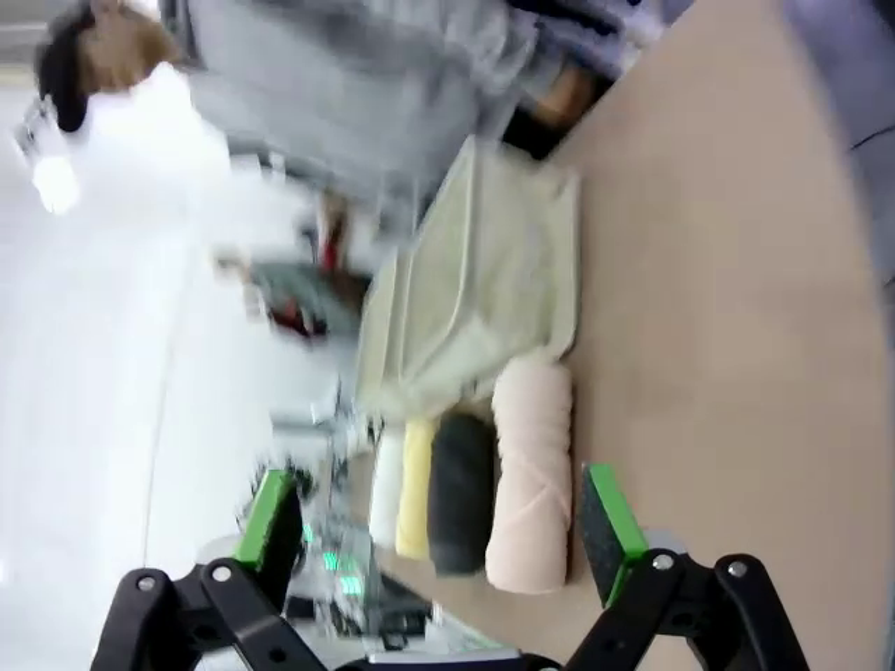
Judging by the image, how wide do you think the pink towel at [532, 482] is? 6.7 centimetres
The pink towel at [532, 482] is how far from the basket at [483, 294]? 18.2 centimetres
